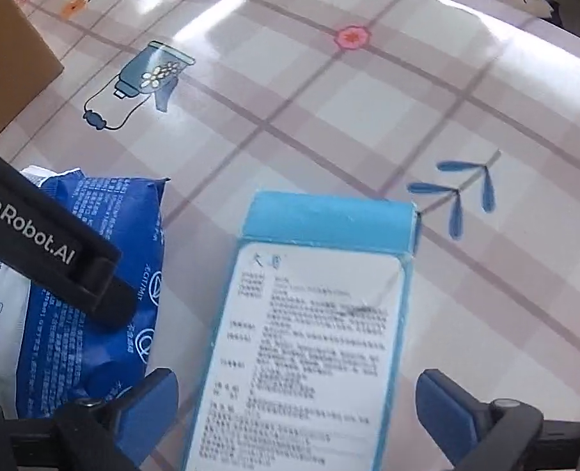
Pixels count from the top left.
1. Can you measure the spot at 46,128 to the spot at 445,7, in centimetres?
24.8 centimetres
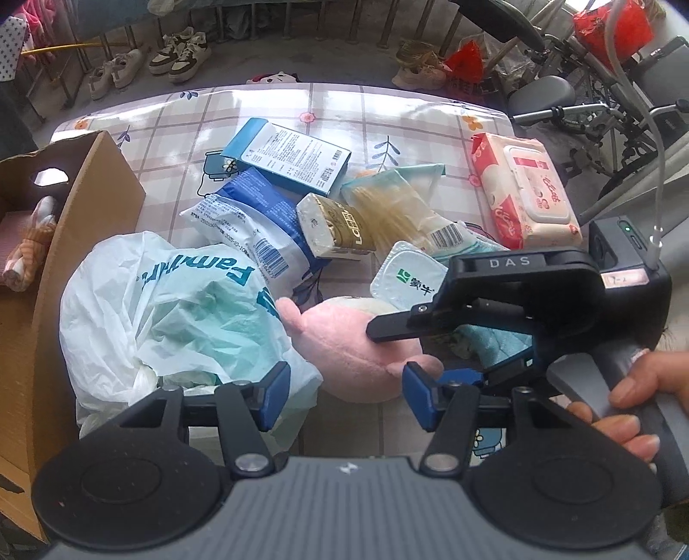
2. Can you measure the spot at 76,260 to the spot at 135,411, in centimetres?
21.7 centimetres
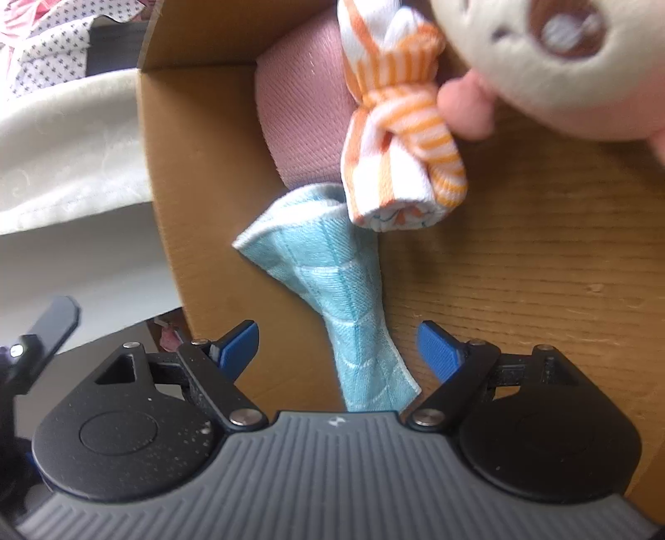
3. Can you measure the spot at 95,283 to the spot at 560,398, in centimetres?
66.3 centimetres
